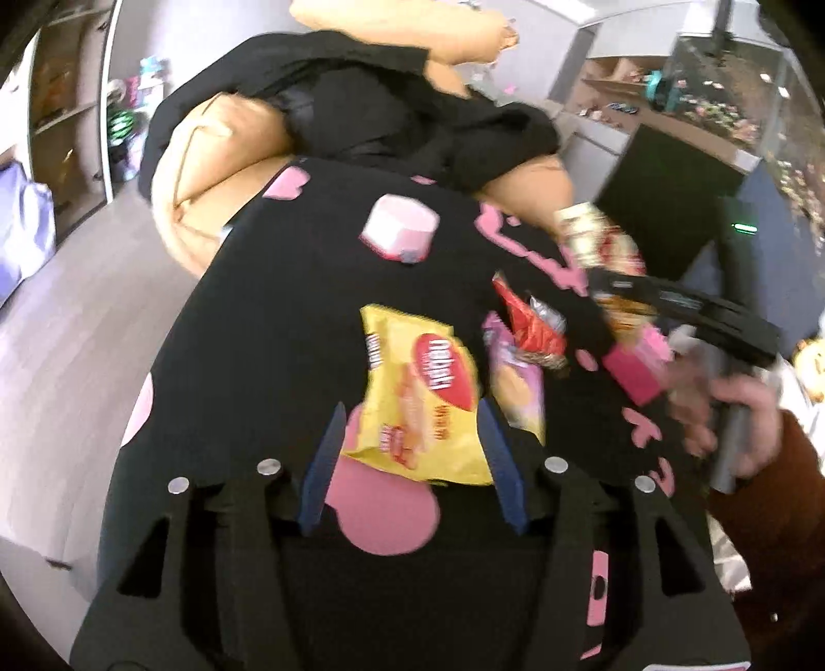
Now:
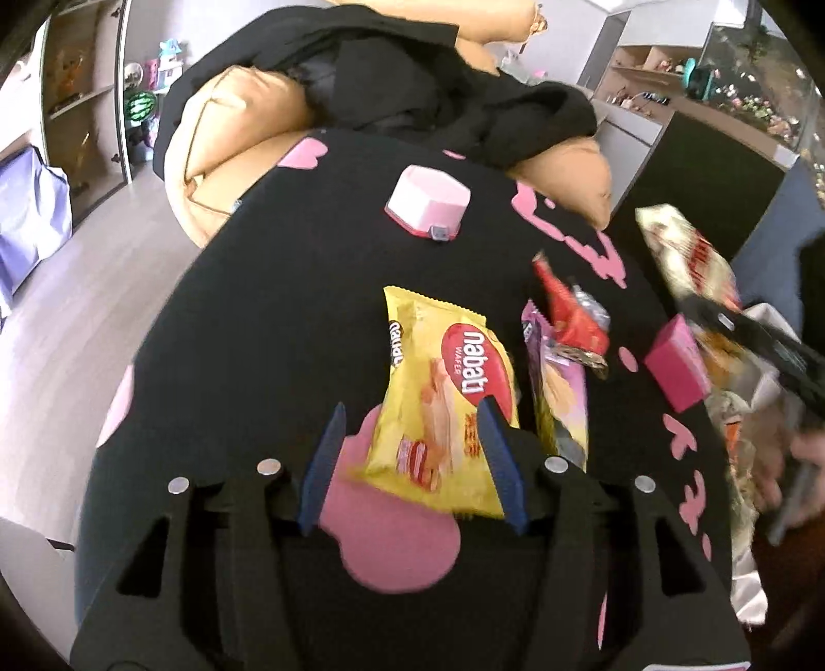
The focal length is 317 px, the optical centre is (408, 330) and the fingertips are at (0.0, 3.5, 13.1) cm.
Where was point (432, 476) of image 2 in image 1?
[409, 455]
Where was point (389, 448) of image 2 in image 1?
[372, 433]
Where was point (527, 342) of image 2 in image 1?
[487, 346]
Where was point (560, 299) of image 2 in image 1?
[518, 311]
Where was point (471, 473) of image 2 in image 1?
[443, 452]
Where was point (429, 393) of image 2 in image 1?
[402, 389]
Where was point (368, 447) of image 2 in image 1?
[356, 434]
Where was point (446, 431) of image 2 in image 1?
[418, 419]
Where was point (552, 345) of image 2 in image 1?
[514, 351]
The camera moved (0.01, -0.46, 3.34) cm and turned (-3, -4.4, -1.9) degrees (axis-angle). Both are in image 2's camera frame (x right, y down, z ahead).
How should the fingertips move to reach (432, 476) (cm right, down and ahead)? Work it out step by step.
Same point in image 1: (409, 455)
Lens distortion: too large to triangulate
Depth ~ 11.7 cm
Right of the camera ~ 0.9 cm
Down from the camera ~ 5.9 cm
Offset = (right, down, depth) - fingertips = (0.9, 5.9, 11.7) - (0.0, 3.5, 13.1) = (0.9, 2.4, -1.4) cm
If I closed now, would that point be between the fingertips? no
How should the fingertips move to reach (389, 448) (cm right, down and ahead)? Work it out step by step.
Same point in image 1: (372, 433)
Lens distortion: small
Without the rotation = (372, 433) rotated by (3, 4.4, 1.9) degrees = (394, 414)
Disparity in y = 414 - 448 = -34 px
Pixels from centre = 414 - 330 = 84 px
Depth = (focal length * move down - pixels from centre * move ahead) / disparity = (317 * (-0.46) - 84 * 3.34) / (-34) = (-145.82 - 280.56) / (-34) = -426.38 / (-34) = 12.5 cm
Right of the camera ~ -0.8 cm
Down from the camera ~ 5.0 cm
Offset = (right, down, depth) - fingertips = (-0.8, 5.0, 12.5) - (0.0, 3.5, 13.1) = (-0.8, 1.5, -0.6) cm
If I closed now, would that point be between the fingertips? maybe
